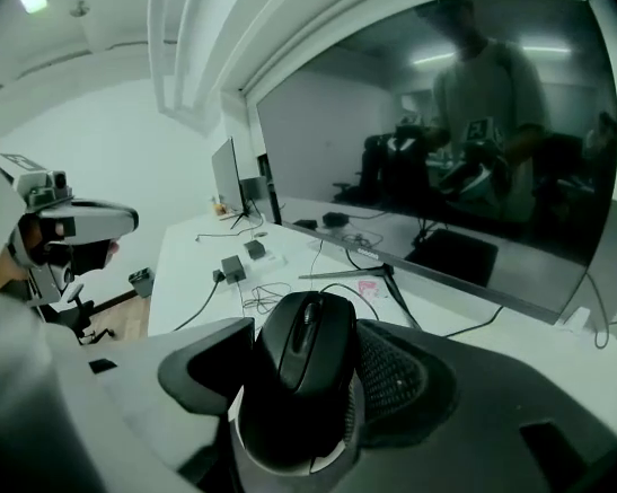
(1) Locate a computer mouse and estimate the distance from the camera (mm).
Solution: (305, 388), 78 millimeters
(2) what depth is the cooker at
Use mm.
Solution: not in the image
(3) At what distance from the camera does the point at (315, 195) appear (mm)?
Solution: around 351 millimeters
